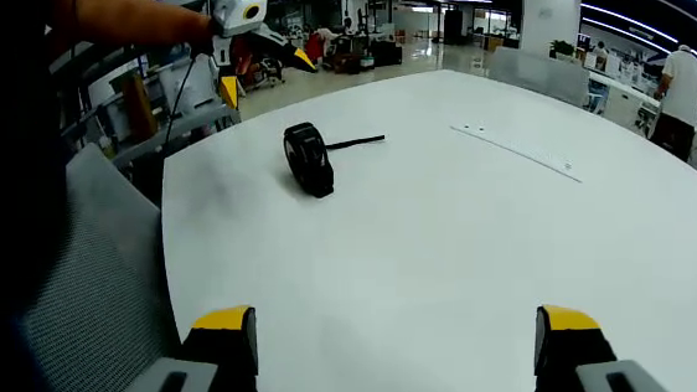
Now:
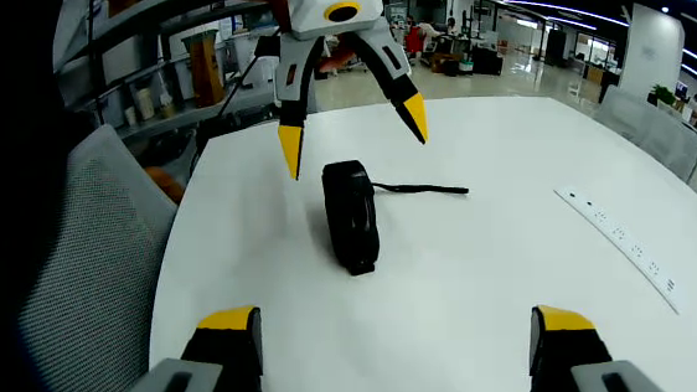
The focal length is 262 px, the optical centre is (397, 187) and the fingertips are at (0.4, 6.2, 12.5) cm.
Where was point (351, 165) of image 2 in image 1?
[305, 126]
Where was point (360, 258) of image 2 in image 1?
[322, 185]
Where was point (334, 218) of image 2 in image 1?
[296, 165]
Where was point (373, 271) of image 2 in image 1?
[333, 192]
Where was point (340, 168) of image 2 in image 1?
[297, 129]
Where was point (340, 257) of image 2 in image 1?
[307, 190]
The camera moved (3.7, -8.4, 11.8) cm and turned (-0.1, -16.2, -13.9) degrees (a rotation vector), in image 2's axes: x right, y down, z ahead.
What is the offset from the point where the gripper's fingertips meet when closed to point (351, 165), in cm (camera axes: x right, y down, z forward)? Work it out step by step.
Match in image 1: (305, 126)
Lens distortion: too large to triangulate
Depth by eye ≈ 25.4 cm
Right of the camera = (x − centre x) × depth ÷ focal length = (351 − 397) × 25.4 ÷ 262 = -4.5 cm
Down from the camera = (y − centre y) × depth ÷ focal length = (165 − 187) × 25.4 ÷ 262 = -2.1 cm
Offset = (right, down, depth) − fingertips = (-4.5, -2.1, 25.4) − (0.4, 6.2, 12.5) = (-4.9, -8.3, 12.9) cm
Would closing now pinch that exact spot? no
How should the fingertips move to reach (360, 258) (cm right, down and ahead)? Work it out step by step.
Match in image 1: (322, 185)
Lens distortion: small
With the camera's turn undone = (322, 185) rotated by (0.1, 16.2, 13.9) degrees = (400, 176)
Parallax in y = 176 − 258 = -82 px
Pixels from centre = 176 − 187 = -11 px
Depth = (focal length × move down − pixels from centre × move ahead) ÷ parallax = (262 × (-8.4) − (-11) × 11.8) ÷ (-82) = (-2200.8 − (-129.8)) ÷ (-82) = -2071 ÷ (-82) = 25.3 cm
Right of the camera ≈ -3.7 cm
Down from the camera ≈ 7.0 cm
Offset = (right, down, depth) − fingertips = (-3.7, 7.0, 25.3) − (0.4, 6.2, 12.5) = (-4.1, 0.8, 12.8) cm
Would closing now pinch that exact spot? no
